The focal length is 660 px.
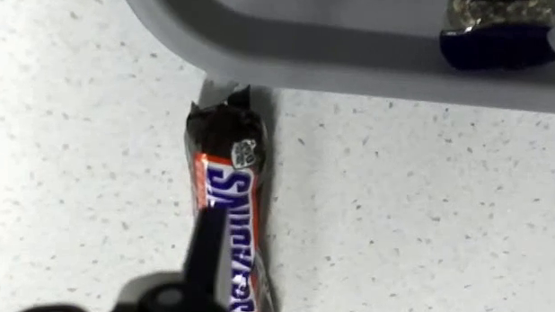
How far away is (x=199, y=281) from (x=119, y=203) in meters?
0.168

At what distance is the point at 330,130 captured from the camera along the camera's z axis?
271 millimetres

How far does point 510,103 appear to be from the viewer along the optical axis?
25.0 cm

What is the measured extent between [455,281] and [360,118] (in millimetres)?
106

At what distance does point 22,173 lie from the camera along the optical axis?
269mm

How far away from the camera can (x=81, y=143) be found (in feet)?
0.867

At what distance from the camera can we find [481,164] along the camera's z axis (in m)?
0.286

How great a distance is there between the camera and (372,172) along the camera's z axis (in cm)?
28.3

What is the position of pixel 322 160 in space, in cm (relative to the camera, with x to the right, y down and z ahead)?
(1.9, 0.2, 27.8)

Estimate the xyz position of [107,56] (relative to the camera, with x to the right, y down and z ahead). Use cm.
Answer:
(-6.4, -3.7, 24.6)

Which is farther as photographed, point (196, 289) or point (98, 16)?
point (98, 16)

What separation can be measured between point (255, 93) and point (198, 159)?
0.126 ft

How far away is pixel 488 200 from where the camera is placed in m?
0.296

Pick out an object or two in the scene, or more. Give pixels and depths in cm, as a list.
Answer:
- counter (63,107): 25.6 cm

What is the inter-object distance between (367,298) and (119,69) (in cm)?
16.2

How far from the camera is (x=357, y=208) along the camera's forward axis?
0.293 meters

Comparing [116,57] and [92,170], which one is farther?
[92,170]

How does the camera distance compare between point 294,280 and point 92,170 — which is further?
point 294,280
